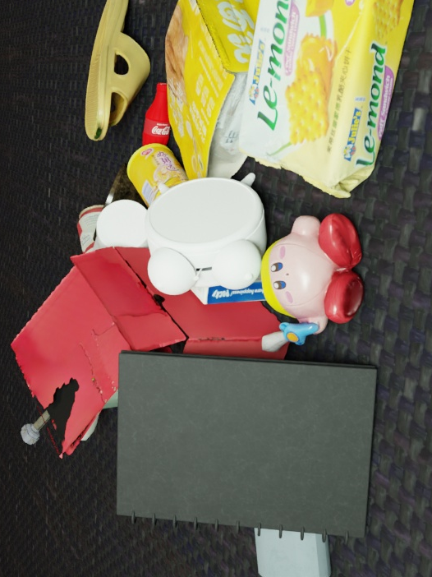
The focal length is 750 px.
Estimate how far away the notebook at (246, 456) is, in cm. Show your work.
Edges: (117, 434), (371, 452)
Actual span ≈ 23.5 cm
Span in pixels = √((371 - 117)² + (452 - 434)²) = 255 px
Distance = focal length · actual span / span in pixels = 750 · 23.5 / 255 = 69.1 cm
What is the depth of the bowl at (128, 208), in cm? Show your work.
Edges: (125, 166), (126, 246)
Actual span ≈ 11.6 cm
Span in pixels = √((126 - 125)² + (246 - 166)²) = 80 px
Distance = focal length · actual span / span in pixels = 750 · 11.6 / 80 = 108.8 cm
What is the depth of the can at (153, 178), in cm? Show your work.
Edges: (138, 149), (166, 191)
Actual span ≈ 6.6 cm
Span in pixels = √((166 - 138)² + (191 - 149)²) = 50 px
Distance = focal length · actual span / span in pixels = 750 · 6.6 / 50 = 99.0 cm
